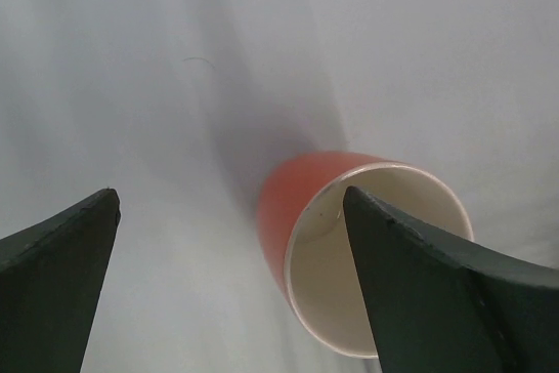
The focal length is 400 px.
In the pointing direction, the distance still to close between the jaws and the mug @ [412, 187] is 0.014 m.
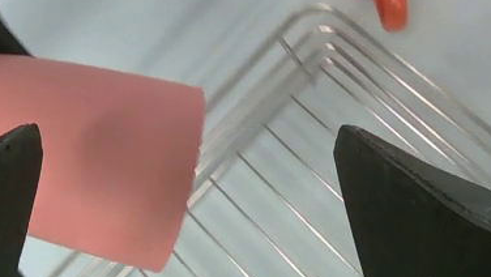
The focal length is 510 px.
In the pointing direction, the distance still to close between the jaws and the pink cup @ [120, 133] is 0.019 m.
